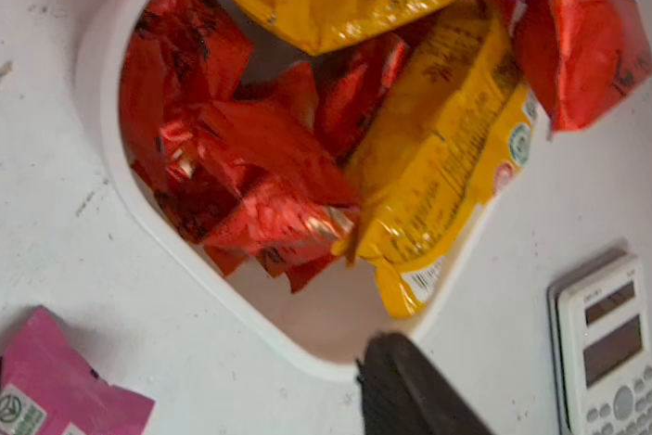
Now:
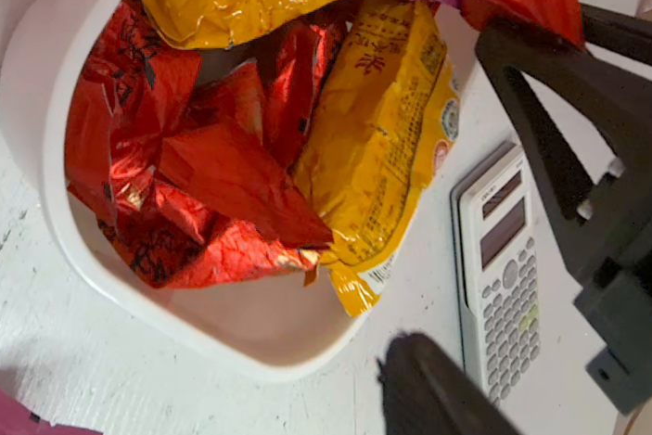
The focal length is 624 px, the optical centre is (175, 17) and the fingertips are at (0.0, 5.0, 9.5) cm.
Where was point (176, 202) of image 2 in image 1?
[217, 155]
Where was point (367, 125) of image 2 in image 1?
[425, 128]
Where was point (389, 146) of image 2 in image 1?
[447, 153]
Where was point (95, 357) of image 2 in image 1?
[157, 342]
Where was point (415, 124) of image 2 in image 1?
[478, 140]
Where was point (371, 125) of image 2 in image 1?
[429, 128]
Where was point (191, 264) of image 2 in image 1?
[228, 218]
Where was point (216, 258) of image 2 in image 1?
[251, 213]
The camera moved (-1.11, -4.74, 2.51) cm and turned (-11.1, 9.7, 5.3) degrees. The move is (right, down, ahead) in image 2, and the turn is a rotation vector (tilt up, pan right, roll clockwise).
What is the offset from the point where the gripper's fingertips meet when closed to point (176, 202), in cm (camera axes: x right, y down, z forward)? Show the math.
In image 1: (217, 155)
Lens distortion: small
Without the rotation = (217, 155) rotated by (11.1, -9.7, -5.3) degrees = (118, 32)
Shift in y = 32 - 202 = -170 px
Pixels from centre = 32 - 17 = 15 px
Depth = (focal length * move down - pixels from centre * move ahead) / shift = (624 * (-4.74) - 15 * 2.51) / (-170) = (-2957.76 - 37.65) / (-170) = -2995.41 / (-170) = 17.6 cm
Right of the camera ≈ 0.0 cm
Down from the camera ≈ 4.9 cm
Offset = (right, down, depth) - fingertips = (0.0, 4.9, 17.6) - (0.0, 5.0, 9.5) = (0.0, -0.1, 8.1) cm
Between the fingers? no
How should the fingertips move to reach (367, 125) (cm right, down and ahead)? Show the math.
In image 1: (425, 128)
Lens distortion: small
Without the rotation = (425, 128) rotated by (11.1, -9.7, -5.3) degrees = (310, -14)
Shift in y = -14 - 125 = -139 px
Pixels from centre = -14 - 17 = -31 px
Depth = (focal length * move down - pixels from centre * move ahead) / shift = (624 * (-4.74) - (-31) * 2.51) / (-139) = (-2957.76 - (-77.81)) / (-139) = -2879.95 / (-139) = 20.7 cm
Right of the camera ≈ 6.4 cm
Down from the camera ≈ 3.4 cm
Offset = (right, down, depth) - fingertips = (6.4, 3.4, 20.7) - (0.0, 5.0, 9.5) = (6.4, -1.6, 11.2) cm
Between the fingers? no
